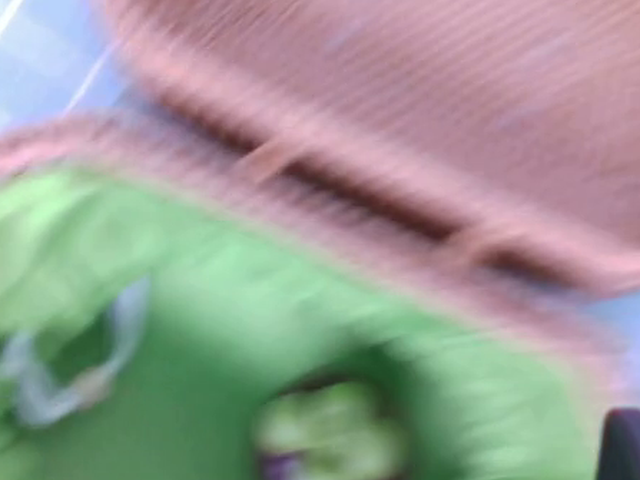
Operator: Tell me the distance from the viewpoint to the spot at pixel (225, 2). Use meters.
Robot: Roughly 0.427 m.
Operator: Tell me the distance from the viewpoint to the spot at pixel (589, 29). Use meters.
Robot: Roughly 0.428 m.
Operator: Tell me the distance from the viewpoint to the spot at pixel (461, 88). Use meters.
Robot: Roughly 0.424 m.
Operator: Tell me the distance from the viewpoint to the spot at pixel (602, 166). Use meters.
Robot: Roughly 0.419 m.
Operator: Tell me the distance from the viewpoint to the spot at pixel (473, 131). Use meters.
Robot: Roughly 0.421 m.
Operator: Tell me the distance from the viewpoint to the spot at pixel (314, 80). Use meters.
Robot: Roughly 0.423 m.
